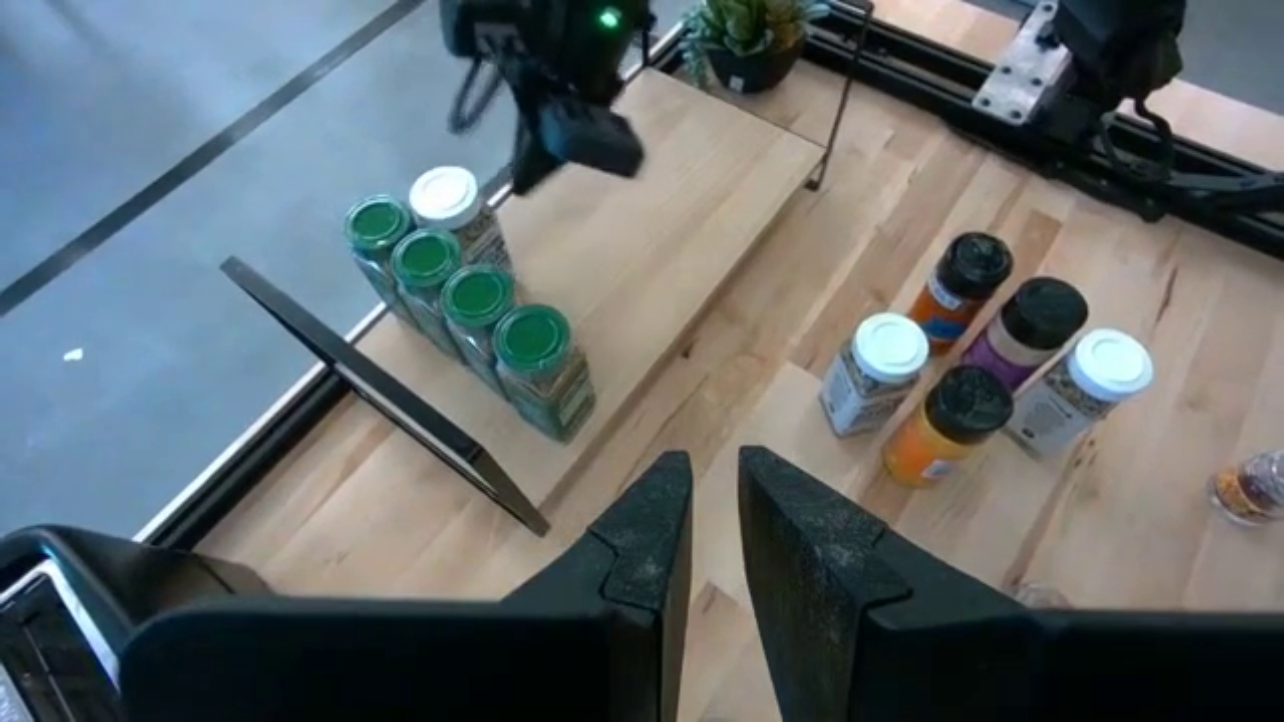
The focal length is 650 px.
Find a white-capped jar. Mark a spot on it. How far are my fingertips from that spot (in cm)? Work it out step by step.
Where the fingertips would meet: pixel (706, 479), depth ≈ 11.0 cm
White-capped jar: pixel (871, 378), depth ≈ 41.2 cm
Ahead = object depth - fingertip depth = 41.2 - 11.0 = 30.2 cm
Right of the fingertips ≈ 13.3 cm
Down from the fingertips ≈ -1.2 cm
Straight-line distance = sqrt(ahead^2 + right^2 + down^2) = sqrt(30.2^2 + 13.3^2 + (-1.2)^2) = 33.0 cm
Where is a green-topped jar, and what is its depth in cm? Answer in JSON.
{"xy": [478, 299], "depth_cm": 38.2}
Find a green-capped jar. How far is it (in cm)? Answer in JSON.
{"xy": [542, 368], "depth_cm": 36.0}
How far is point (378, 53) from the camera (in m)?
1.884
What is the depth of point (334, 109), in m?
1.783
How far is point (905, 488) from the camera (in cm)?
47.4
